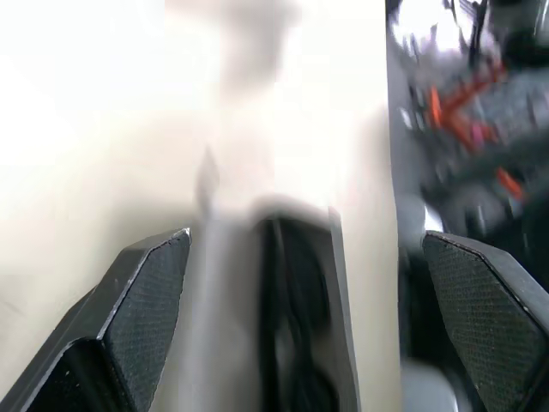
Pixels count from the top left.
Q1. What's the distance from my viewpoint to the spot at (468, 275)?
A: 172 millimetres
B: 79 millimetres
A1. B

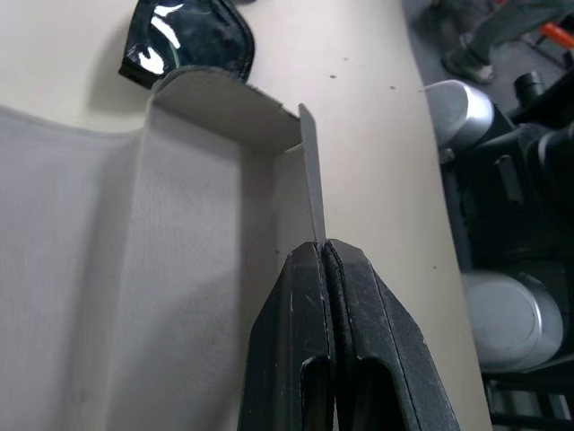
Q2. What's the distance from my viewpoint to the spot at (496, 294)?
A: 643 millimetres
B: 313 millimetres
C: 1324 millimetres
D: 152 millimetres
A2. B

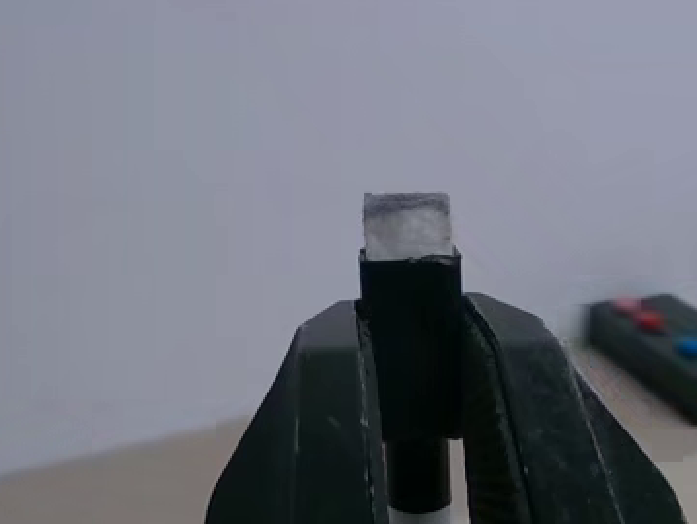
Q3. What's the distance from my viewpoint to the spot at (651, 312)?
A: 1189 millimetres
B: 673 millimetres
A3. B

